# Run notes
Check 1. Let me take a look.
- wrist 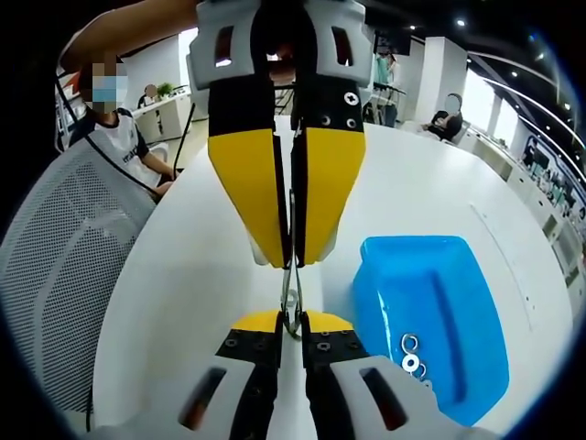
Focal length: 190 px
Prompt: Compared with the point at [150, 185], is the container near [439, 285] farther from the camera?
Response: no

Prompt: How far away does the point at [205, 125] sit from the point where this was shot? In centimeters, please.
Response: approx. 301.1 cm

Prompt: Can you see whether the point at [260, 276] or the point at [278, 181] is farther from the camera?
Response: the point at [260, 276]

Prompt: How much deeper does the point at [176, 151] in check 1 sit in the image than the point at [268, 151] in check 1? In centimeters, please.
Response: approx. 209.8 cm

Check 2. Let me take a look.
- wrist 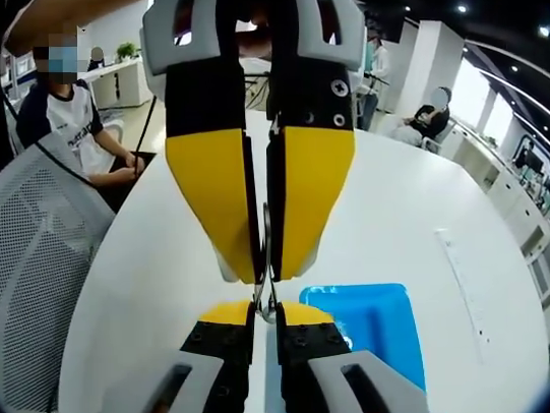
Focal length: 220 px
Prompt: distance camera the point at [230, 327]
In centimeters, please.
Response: approx. 7.7 cm

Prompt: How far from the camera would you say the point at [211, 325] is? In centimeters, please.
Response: approx. 7.7 cm

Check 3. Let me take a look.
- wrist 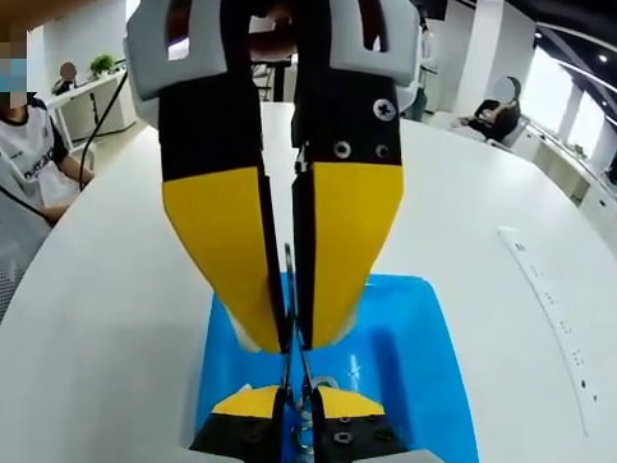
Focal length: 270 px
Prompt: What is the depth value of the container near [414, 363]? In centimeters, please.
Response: approx. 13.6 cm

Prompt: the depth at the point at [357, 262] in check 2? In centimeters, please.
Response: approx. 27.2 cm

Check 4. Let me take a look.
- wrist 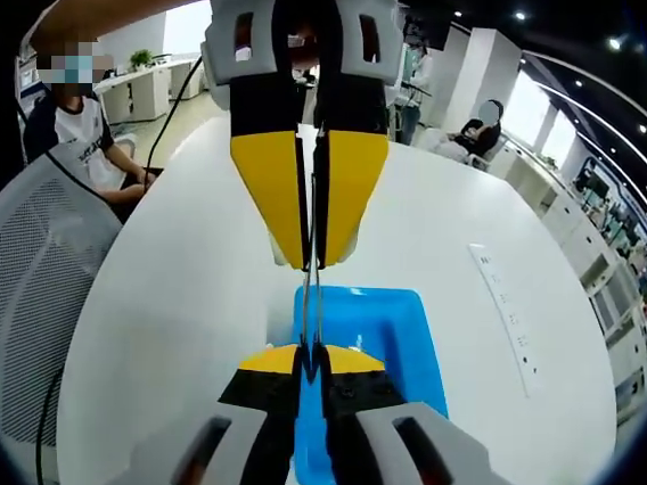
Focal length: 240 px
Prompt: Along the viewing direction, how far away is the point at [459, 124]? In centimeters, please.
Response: approx. 312.0 cm

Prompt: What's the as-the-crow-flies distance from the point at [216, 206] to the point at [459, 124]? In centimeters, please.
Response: approx. 411.0 cm

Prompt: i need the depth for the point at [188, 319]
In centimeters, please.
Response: approx. 20.4 cm

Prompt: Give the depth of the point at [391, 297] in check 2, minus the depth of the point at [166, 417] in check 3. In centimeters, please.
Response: 8.5 cm

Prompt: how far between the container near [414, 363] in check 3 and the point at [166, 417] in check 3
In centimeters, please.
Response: approx. 15.1 cm

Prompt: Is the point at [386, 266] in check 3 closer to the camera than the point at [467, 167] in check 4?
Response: yes

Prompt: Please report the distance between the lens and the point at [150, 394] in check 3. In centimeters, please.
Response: approx. 12.1 cm

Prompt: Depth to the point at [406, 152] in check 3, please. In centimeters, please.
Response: approx. 44.5 cm

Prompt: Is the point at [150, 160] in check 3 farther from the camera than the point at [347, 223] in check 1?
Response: yes

